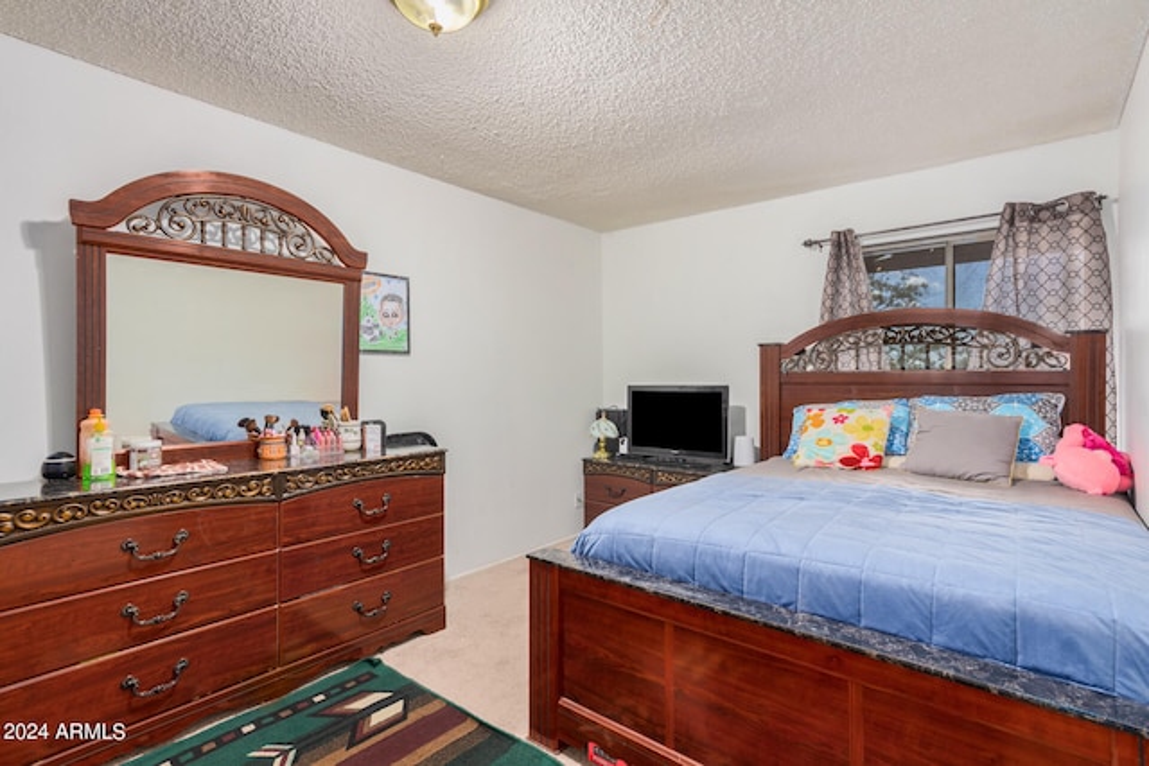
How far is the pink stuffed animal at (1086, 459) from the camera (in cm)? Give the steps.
Edge pixels: (1059, 438), (1130, 490)
True span ≈ 36.4 cm
Apparent span = √((1130 - 1059)² + (490 - 438)²) = 88 px
Focal length ≈ 560 px
Distance = focal length · true span / apparent span = 560 · 36.4 / 88 = 231.6 cm
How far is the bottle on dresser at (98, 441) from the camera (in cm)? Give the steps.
Edge pixels: (96, 407), (96, 482)
True span ≈ 26.6 cm
Apparent span = 482 - 407 = 75 px
Distance = focal length · true span / apparent span = 560 · 26.6 / 75 = 198.6 cm
